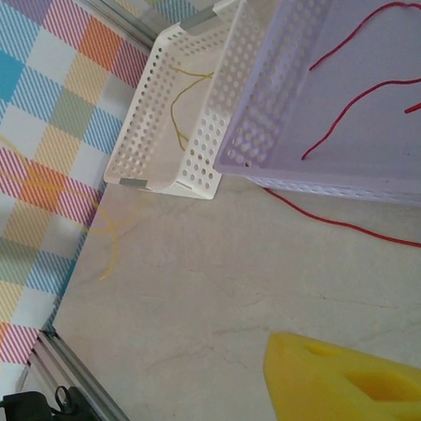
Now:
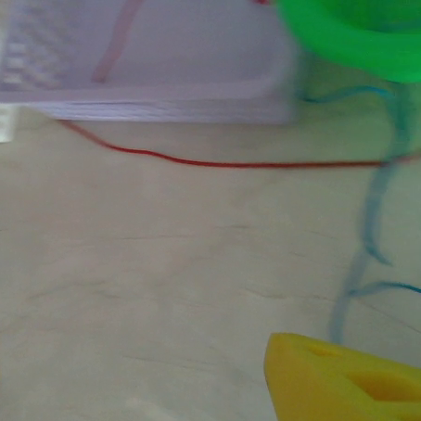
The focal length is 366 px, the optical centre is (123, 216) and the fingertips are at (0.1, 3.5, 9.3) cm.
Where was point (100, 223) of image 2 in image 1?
[292, 280]
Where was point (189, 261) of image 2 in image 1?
[385, 330]
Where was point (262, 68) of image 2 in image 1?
out of view
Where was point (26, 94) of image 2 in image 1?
[242, 168]
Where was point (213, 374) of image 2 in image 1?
out of view
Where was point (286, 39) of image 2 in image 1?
out of view
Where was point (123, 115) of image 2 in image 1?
[326, 191]
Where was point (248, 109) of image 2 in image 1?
out of view
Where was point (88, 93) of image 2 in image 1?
[299, 174]
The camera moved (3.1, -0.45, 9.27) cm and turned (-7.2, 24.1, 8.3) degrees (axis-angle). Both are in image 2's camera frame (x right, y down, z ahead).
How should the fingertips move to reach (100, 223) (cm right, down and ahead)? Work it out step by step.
In image 1: (292, 280)
Lens distortion: small, but the parallax is too slight for a reliable depth
Depth ≈ 34.1 cm
Right of the camera = (x − centre x) × depth / focal length = (100 − 123) × 34.1 / 366 = -2.1 cm
Down from the camera = (y − centre y) × depth / focal length = (223 − 216) × 34.1 / 366 = 0.7 cm
Offset = (right, down, depth) − fingertips = (-2.1, 0.7, 34.1) − (0.1, 3.5, 9.3) = (-2.2, -2.8, 24.8) cm
Between the fingers? no
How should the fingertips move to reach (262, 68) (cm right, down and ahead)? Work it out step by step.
In image 1: out of view, so can't triangulate
Depth ≈ 27.6 cm
Right of the camera ≈ 10.6 cm
Down from the camera ≈ -11.3 cm
Offset = (right, down, depth) − fingertips = (10.6, -11.3, 27.6) − (0.1, 3.5, 9.3) = (10.5, -14.8, 18.3) cm
Between the fingers? no
